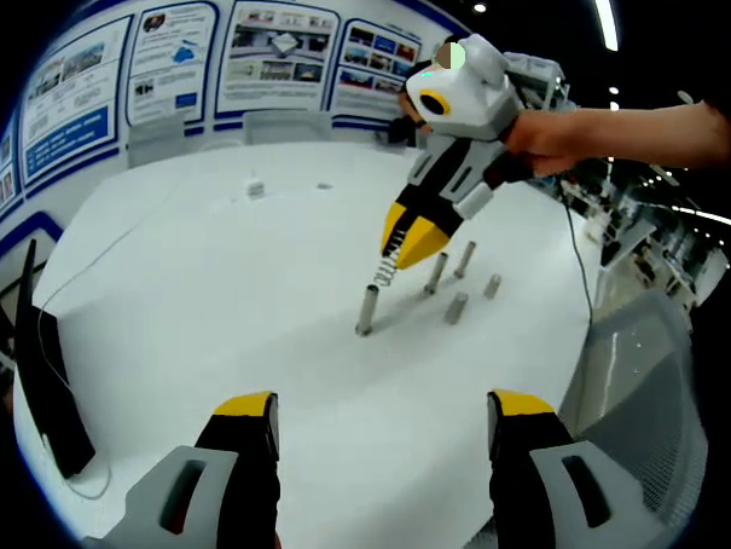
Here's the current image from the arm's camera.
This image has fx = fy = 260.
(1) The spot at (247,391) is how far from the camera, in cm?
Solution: roughly 18.3 cm
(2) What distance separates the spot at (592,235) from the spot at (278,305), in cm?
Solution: roughly 123.7 cm
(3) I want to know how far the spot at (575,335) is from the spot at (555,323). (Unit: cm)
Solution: roughly 4.7 cm
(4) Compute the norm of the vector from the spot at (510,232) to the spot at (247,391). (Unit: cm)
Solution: roughly 64.0 cm
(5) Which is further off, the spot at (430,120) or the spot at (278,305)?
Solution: the spot at (278,305)
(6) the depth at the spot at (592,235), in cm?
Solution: roughly 79.5 cm
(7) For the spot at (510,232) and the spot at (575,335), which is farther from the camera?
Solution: the spot at (510,232)
